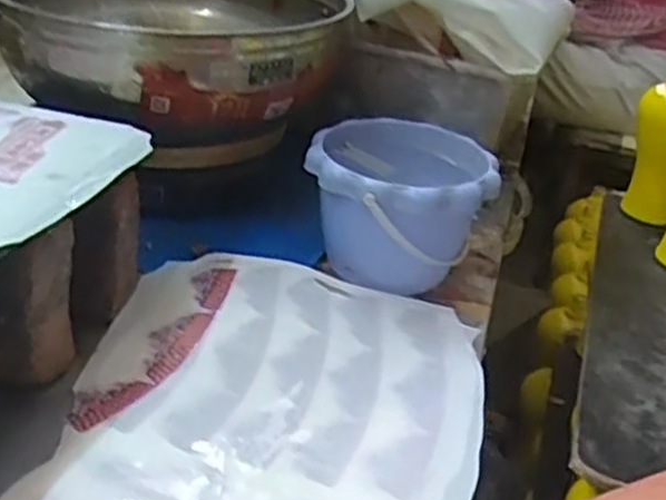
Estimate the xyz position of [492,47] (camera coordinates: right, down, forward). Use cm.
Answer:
(17.9, -22.7, 93.5)

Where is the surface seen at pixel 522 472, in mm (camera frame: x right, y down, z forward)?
(272, 320, 1220)

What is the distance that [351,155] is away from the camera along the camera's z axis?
2.520 ft

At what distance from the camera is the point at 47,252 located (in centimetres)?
51.5

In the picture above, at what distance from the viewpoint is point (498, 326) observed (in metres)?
1.110

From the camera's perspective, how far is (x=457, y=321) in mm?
705

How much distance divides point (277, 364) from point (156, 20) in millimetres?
457

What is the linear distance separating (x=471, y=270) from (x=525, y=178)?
1.877 m

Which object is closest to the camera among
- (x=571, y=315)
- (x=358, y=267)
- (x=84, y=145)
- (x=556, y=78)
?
(x=84, y=145)

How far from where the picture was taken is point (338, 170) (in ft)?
2.193

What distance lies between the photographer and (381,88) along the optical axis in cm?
98.6

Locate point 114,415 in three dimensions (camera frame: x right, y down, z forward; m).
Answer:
(-0.144, 0.109, 0.546)

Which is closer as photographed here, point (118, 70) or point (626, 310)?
point (118, 70)

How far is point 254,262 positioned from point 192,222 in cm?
10.0

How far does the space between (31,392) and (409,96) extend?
593 millimetres

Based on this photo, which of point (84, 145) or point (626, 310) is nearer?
point (84, 145)

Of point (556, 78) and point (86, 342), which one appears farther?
point (556, 78)

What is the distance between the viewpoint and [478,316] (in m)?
0.726

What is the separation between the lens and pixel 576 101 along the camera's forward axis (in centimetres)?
253.9

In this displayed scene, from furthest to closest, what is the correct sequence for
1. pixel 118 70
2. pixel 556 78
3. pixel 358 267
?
pixel 556 78 → pixel 358 267 → pixel 118 70

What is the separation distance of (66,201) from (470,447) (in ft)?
1.025

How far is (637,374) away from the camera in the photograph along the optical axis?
80.9 centimetres

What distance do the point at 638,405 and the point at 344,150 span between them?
1.147ft
